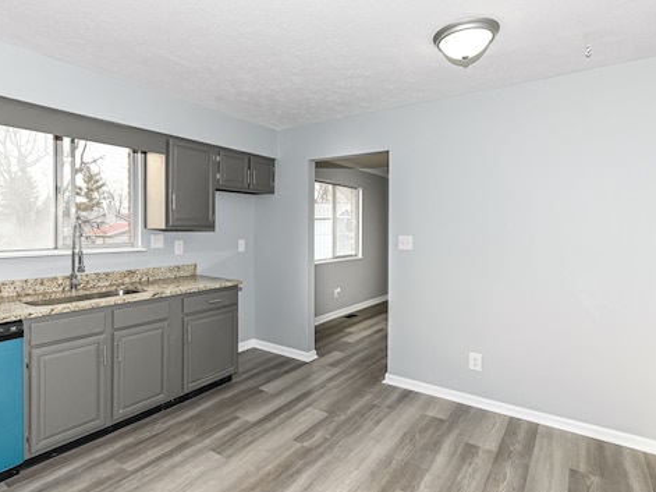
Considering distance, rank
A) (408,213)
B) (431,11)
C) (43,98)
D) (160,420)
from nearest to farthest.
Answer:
(431,11), (43,98), (160,420), (408,213)

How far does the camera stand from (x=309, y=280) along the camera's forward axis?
4.31m

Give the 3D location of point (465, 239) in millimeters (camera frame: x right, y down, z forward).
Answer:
(1088, -62, 3354)

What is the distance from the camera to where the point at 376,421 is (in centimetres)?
308

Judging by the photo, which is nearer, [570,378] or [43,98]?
[43,98]

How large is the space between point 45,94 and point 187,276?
192 centimetres

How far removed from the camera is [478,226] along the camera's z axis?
3.29m

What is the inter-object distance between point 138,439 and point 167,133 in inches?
89.7

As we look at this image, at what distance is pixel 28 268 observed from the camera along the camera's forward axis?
272 cm

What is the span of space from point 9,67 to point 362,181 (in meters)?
5.08

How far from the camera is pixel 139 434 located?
2.75 meters

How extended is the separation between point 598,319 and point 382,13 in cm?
241

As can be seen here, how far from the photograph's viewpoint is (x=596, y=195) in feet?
9.37

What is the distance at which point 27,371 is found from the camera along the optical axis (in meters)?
2.24

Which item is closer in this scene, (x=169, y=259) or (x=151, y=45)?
(x=151, y=45)

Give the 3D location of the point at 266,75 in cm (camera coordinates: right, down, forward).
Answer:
(-44, -121, 286)

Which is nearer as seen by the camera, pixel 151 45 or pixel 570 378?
pixel 151 45

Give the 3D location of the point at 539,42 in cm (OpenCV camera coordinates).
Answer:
(122, -118, 242)

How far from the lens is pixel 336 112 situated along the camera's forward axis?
12.4ft

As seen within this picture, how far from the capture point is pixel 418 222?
141 inches

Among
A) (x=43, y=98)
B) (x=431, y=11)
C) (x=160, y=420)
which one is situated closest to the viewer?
(x=431, y=11)

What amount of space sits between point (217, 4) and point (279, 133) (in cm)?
249

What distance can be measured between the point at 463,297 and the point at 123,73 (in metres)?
3.06
